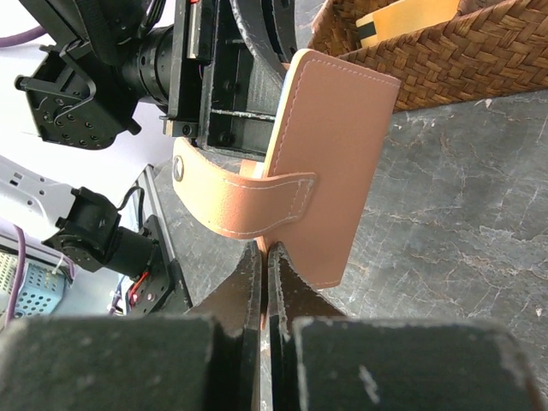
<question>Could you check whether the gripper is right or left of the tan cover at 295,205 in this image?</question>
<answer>left</answer>
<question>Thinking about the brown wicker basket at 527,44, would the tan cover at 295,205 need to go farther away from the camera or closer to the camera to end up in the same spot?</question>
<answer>farther</answer>
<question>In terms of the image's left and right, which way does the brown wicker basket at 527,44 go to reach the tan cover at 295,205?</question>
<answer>left</answer>
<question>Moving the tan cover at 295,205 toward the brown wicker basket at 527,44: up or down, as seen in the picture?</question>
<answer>up</answer>
